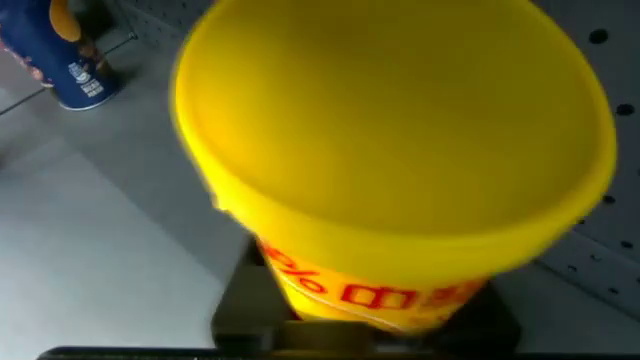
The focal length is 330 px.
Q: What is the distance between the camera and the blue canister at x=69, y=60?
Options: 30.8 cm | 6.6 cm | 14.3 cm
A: 30.8 cm
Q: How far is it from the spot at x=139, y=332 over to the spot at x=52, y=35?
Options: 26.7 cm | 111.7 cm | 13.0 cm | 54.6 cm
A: 26.7 cm
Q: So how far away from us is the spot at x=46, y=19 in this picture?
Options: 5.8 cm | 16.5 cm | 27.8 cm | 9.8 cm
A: 27.8 cm
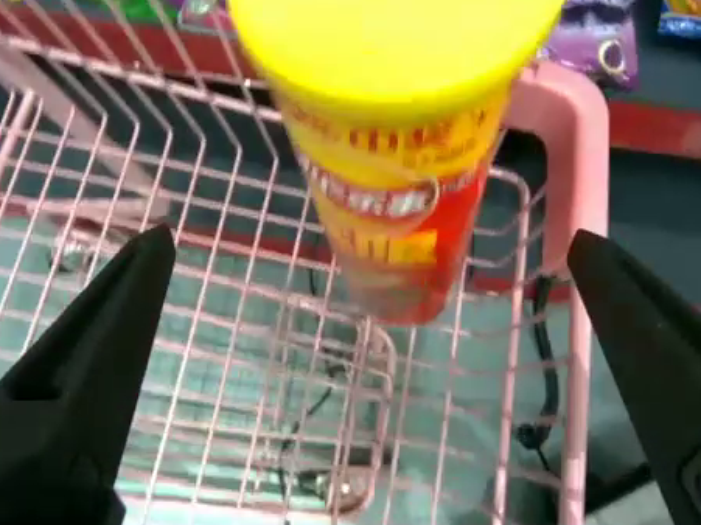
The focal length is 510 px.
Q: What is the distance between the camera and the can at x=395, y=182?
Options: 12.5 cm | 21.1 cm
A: 12.5 cm
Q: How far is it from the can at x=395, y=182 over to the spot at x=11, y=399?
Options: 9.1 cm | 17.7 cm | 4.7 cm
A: 9.1 cm
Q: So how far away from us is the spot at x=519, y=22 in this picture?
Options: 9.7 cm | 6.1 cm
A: 9.7 cm
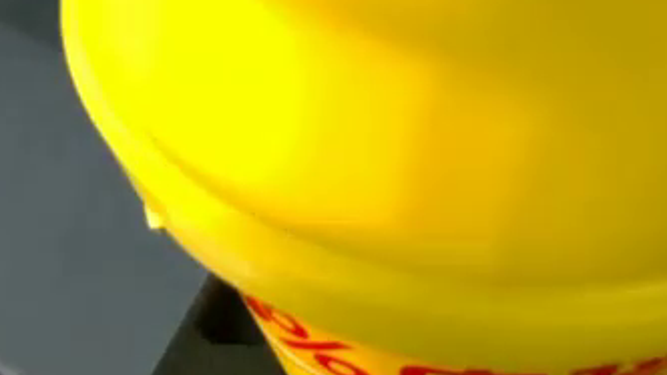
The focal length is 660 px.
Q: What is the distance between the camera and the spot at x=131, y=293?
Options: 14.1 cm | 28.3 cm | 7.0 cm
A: 28.3 cm
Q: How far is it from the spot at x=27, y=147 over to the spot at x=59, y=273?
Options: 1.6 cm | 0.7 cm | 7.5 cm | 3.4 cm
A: 7.5 cm
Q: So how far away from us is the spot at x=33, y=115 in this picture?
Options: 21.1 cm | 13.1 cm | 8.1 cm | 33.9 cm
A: 33.9 cm
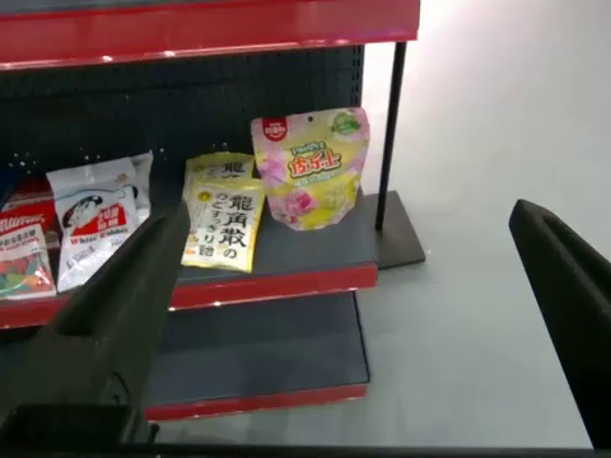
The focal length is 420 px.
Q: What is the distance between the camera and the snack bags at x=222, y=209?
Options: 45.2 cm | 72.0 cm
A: 72.0 cm
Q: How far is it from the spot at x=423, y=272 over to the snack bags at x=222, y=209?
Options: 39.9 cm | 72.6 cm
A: 72.6 cm
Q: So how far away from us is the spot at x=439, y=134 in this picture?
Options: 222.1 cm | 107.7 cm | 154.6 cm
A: 154.6 cm
